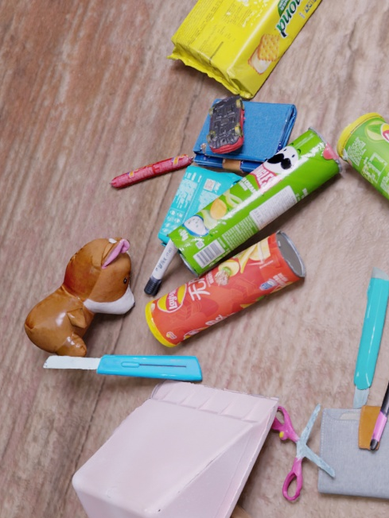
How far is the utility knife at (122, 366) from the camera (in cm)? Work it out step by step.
Opposite edges: (45, 360), (201, 370)
Physical size parallel to the image plane ≈ 21.4 cm
Apparent size = √((201 − 45)² + (370 − 360)²) = 156 px
Focal length ≈ 730 px
Distance from the camera = focal length × physical size / apparent size = 730 × 21.4 / 156 = 100.1 cm
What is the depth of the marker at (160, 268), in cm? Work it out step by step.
Opposite edges: (173, 243), (148, 295)
Physical size parallel to the image plane ≈ 8.2 cm
Apparent size = √((173 − 148)² + (295 − 243)²) = 58 px
Distance from the camera = focal length × physical size / apparent size = 730 × 8.2 / 58 = 103.2 cm
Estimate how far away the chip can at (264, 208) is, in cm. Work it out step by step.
Opposite edges: (180, 257), (330, 146)
Physical size parallel to the image plane ≈ 24.1 cm
Apparent size = √((330 − 180)² + (257 − 146)²) = 187 px
Distance from the camera = focal length × physical size / apparent size = 730 × 24.1 / 187 = 94.1 cm
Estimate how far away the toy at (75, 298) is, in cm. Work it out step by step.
Opposite edges: (129, 242), (31, 342)
Physical size parallel to the image plane ≈ 20.2 cm
Apparent size = √((129 − 31)² + (342 − 242)²) = 140 px
Distance from the camera = focal length × physical size / apparent size = 730 × 20.2 / 140 = 105.3 cm
